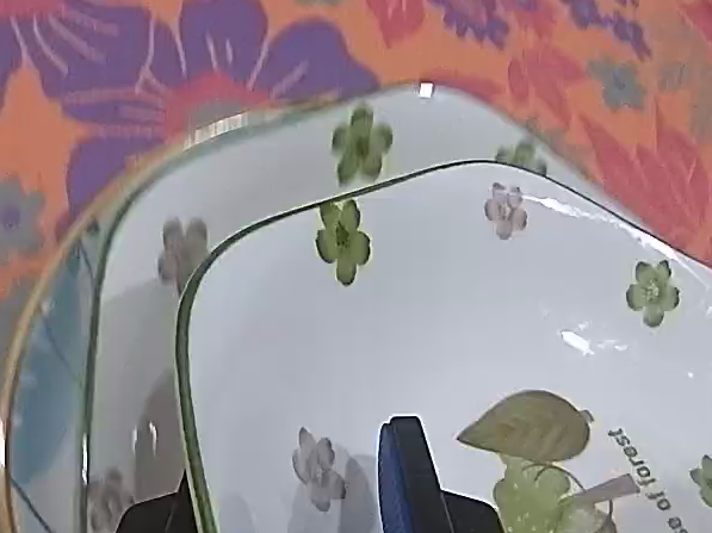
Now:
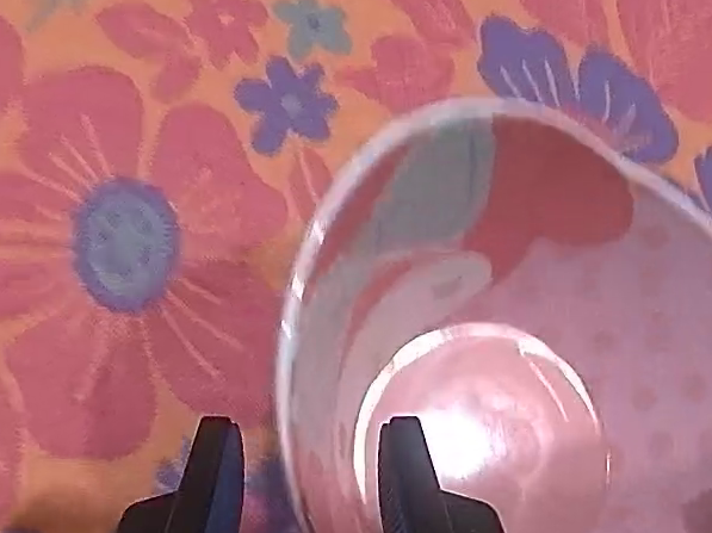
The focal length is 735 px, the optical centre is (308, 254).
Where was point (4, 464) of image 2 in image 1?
out of view
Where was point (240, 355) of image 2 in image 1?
out of view
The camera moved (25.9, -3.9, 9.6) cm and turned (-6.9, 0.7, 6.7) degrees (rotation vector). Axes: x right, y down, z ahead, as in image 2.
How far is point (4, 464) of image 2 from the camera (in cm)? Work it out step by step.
In image 1: out of view, so can't triangulate
Depth ≈ 16.7 cm
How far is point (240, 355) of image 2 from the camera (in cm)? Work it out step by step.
In image 1: out of view, so can't triangulate
Depth ≈ 19.4 cm
